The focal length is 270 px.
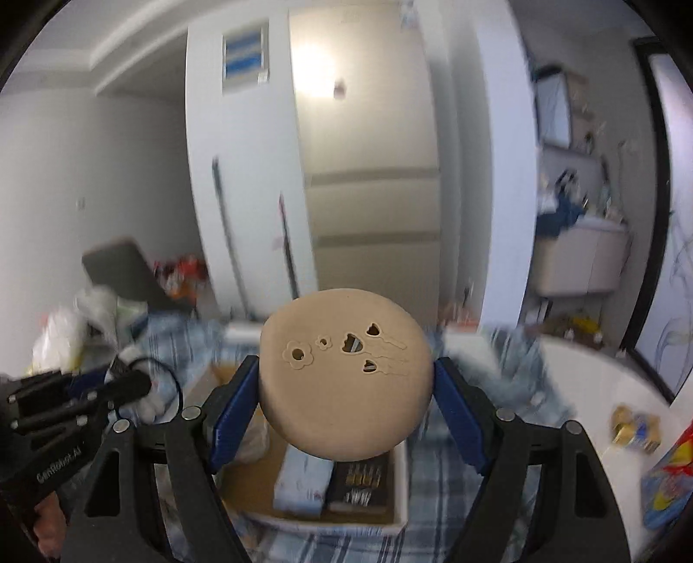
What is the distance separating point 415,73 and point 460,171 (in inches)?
28.80

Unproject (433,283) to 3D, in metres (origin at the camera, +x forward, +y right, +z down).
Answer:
(1.063, 0.364, -0.022)

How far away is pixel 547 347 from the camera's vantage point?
323 millimetres

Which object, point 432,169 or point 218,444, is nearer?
point 218,444

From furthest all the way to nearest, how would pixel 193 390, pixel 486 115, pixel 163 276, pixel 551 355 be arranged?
pixel 163 276 > pixel 486 115 > pixel 551 355 > pixel 193 390

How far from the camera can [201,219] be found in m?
1.590

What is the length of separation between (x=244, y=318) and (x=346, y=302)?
1.917 m

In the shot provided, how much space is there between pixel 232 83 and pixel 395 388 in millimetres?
1857

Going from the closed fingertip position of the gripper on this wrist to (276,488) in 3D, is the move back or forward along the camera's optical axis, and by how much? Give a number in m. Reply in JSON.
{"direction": "forward", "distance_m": 0.039}

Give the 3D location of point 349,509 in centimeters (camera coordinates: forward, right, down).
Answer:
(15.6, 0.3, 17.3)

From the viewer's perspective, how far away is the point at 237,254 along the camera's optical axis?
1.670 m

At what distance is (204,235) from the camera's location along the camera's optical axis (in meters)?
1.636

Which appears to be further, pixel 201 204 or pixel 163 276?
pixel 163 276

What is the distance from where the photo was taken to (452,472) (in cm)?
19.3

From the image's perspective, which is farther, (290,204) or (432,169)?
(290,204)

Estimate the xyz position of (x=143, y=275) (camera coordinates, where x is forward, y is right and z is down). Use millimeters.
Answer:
(855, -825, -57)

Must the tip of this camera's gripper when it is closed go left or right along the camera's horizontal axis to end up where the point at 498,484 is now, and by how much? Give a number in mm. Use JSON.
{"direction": "right", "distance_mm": 36}

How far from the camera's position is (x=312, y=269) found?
165.5 centimetres

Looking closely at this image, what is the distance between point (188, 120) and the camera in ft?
4.245

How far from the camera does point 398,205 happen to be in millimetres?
961

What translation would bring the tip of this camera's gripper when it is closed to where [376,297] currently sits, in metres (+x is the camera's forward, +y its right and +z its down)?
(-0.003, 0.014, -0.033)

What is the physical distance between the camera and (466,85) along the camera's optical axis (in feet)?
3.051

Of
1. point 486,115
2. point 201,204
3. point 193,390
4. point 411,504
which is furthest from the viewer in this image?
point 201,204

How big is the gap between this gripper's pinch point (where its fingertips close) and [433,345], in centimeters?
28.4

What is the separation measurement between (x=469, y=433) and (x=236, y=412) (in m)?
0.078

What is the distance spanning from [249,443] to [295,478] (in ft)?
0.241

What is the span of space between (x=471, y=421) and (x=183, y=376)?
396mm
